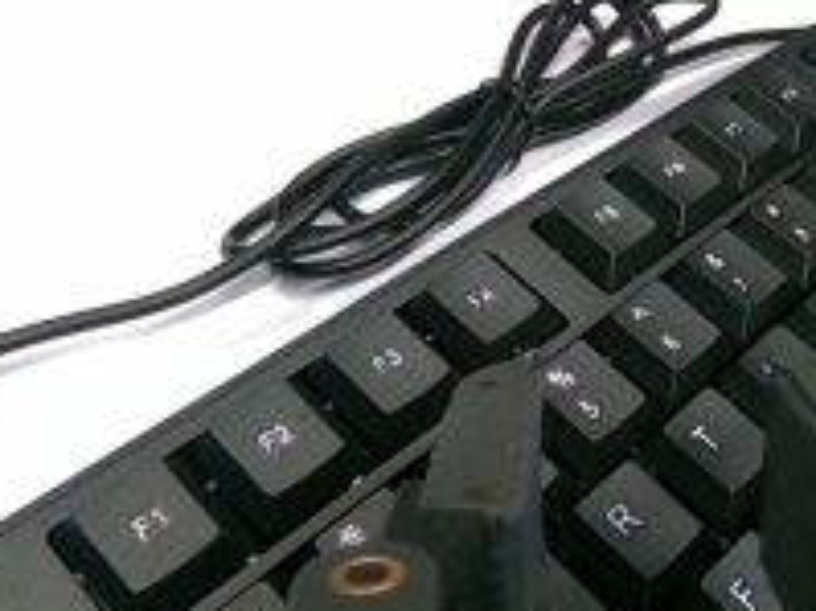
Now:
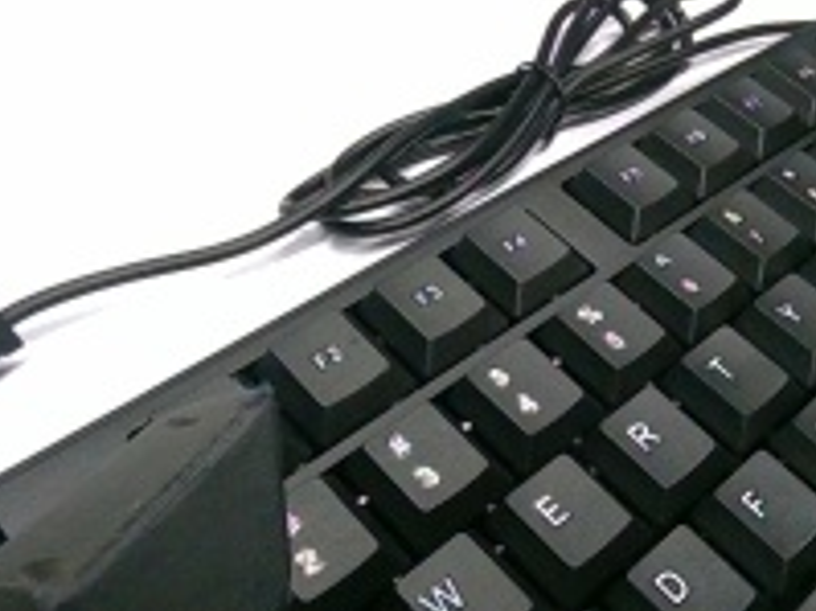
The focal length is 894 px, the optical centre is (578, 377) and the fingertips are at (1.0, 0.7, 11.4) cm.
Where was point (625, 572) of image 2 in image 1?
out of view
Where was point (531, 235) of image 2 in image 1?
[498, 287]
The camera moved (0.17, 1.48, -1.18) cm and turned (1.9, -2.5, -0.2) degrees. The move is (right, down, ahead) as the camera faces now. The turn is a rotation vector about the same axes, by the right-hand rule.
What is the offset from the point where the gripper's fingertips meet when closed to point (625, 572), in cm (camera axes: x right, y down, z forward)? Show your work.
Match in image 1: out of view, so can't triangulate
Estimated depth: about 12.5 cm
Right of the camera = (x - centre x) * depth / focal length = (625 - 578) * 12.5 / 894 = 0.7 cm
Down from the camera = (y - centre y) * depth / focal length = (572 - 377) * 12.5 / 894 = 2.7 cm
From the fingertips = (right, down, depth) - fingertips = (0.7, 2.7, 12.5) - (1.0, 0.7, 11.4) = (-0.3, 2.0, 1.1) cm
Would the fingertips close on that exact spot? no
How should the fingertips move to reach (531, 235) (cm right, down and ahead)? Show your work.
Match in image 1: (498, 287)
Lens distortion: small
Corrected for the turn = (498, 287) rotated by (-1.9, 2.5, 0.2) degrees = (538, 317)
Disparity in y = 317 - 235 = 82 px
Pixels from centre = 317 - 377 = -60 px
Depth = (focal length * move down - pixels from centre * move ahead) / disparity = (894 * 1.48 - (-60) * (-1.18)) / 82 = (1323.12 - 70.8) / 82 = 1252.32 / 82 = 15.3 cm
Right of the camera = (x - centre x) * depth / focal length = (531 - 578) * 15.3 / 894 = -0.8 cm
Down from the camera = (y - centre y) * depth / focal length = (235 - 377) * 15.3 / 894 = -2.4 cm
From the fingertips = (right, down, depth) - fingertips = (-0.8, -2.4, 15.3) - (1.0, 0.7, 11.4) = (-1.8, -3.1, 3.9) cm
Would the fingertips close on that exact spot? no
